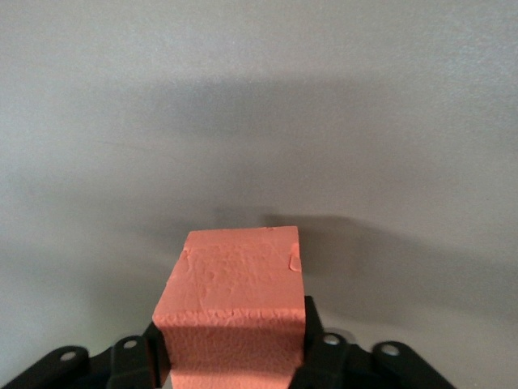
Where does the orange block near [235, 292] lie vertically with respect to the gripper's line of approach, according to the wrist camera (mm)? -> 24 mm up
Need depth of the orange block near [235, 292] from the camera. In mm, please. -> Roughly 128 mm
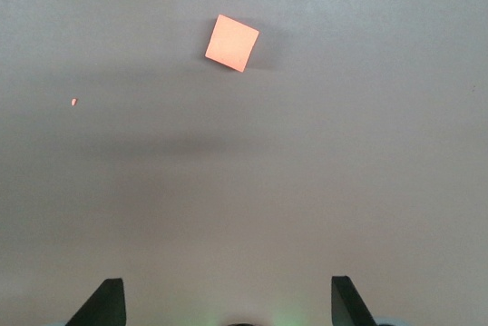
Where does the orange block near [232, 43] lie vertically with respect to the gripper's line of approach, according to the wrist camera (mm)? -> 176 mm up
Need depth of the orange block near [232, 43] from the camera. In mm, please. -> Roughly 492 mm
